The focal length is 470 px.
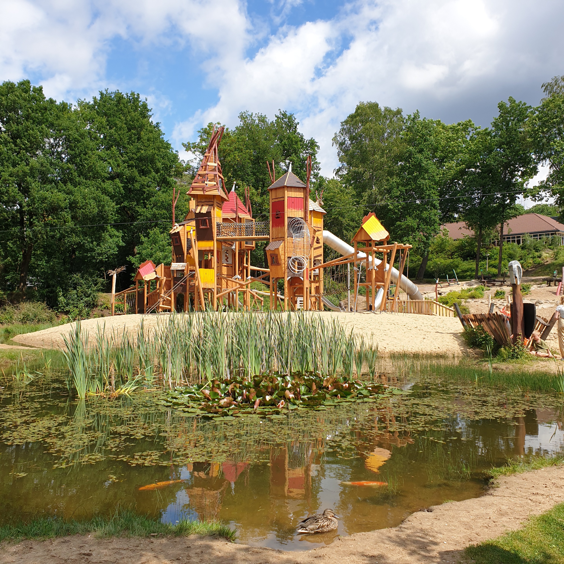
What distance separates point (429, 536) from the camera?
4.16 meters

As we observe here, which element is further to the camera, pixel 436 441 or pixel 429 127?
pixel 429 127

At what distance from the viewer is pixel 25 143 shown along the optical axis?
28.5m

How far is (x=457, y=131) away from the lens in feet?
150

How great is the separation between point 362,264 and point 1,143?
23.8m

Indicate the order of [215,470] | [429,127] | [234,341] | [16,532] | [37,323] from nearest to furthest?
1. [16,532]
2. [215,470]
3. [234,341]
4. [37,323]
5. [429,127]

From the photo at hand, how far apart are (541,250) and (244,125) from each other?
27769 mm

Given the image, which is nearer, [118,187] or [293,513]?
[293,513]

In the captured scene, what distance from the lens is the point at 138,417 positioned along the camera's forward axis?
27.0 ft

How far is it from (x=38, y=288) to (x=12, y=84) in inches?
507

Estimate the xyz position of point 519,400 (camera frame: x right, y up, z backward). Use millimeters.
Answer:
(4815, -2410, -9531)

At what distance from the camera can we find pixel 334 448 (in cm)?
675

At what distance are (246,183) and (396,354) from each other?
25808 mm

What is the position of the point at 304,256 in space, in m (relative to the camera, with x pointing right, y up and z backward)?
(1.06, 1.20, -22.44)

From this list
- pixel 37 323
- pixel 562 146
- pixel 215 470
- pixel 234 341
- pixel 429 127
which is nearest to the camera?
pixel 215 470

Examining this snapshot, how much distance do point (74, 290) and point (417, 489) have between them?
29.9 meters

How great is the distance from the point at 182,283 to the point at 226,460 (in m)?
19.6

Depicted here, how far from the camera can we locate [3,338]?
2152 centimetres

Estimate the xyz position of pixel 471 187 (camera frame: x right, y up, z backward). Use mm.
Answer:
(15744, 7891, -39125)

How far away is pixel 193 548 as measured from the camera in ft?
12.9

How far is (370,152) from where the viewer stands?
142 ft

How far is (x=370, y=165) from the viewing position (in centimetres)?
4353

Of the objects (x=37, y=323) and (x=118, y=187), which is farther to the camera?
(x=118, y=187)
